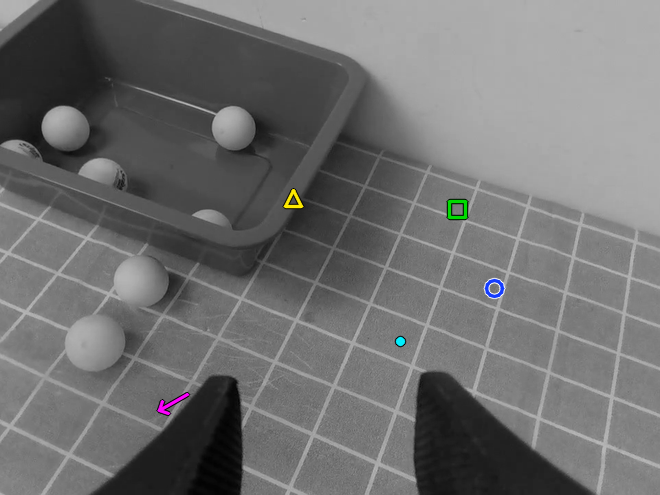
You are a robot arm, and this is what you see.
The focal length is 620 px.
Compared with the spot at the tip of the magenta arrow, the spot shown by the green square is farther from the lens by 137 millimetres.
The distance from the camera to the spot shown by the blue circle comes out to 522 millimetres.
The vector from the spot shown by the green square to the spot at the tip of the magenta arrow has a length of 311 millimetres.
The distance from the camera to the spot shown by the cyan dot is 484 millimetres.
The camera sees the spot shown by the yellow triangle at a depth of 446 millimetres.
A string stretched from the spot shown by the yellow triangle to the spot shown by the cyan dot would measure 141 millimetres.
